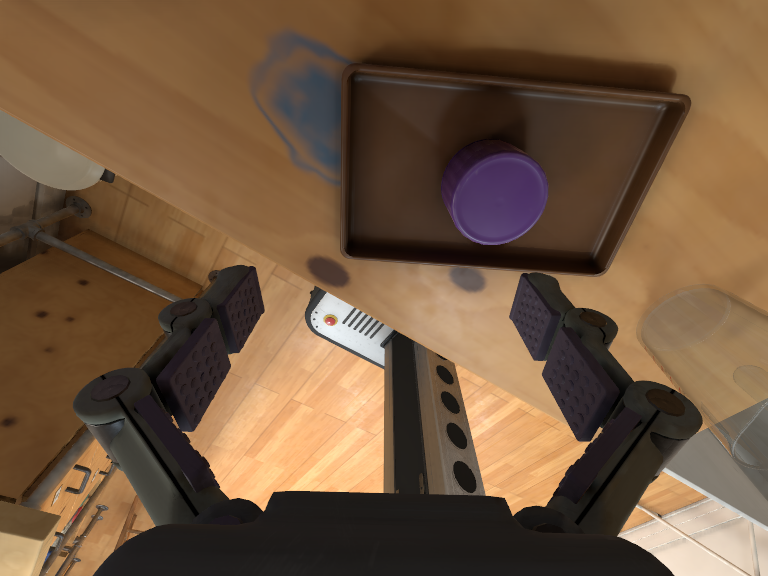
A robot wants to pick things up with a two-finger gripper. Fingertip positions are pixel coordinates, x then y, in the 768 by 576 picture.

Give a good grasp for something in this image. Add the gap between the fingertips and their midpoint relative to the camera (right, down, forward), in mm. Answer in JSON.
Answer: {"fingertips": [[441, 227], [536, 139]], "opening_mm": 79, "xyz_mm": [67, -67, 219]}

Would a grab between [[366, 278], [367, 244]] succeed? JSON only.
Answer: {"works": false, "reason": "off_balance"}

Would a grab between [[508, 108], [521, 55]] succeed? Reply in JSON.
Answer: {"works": true}

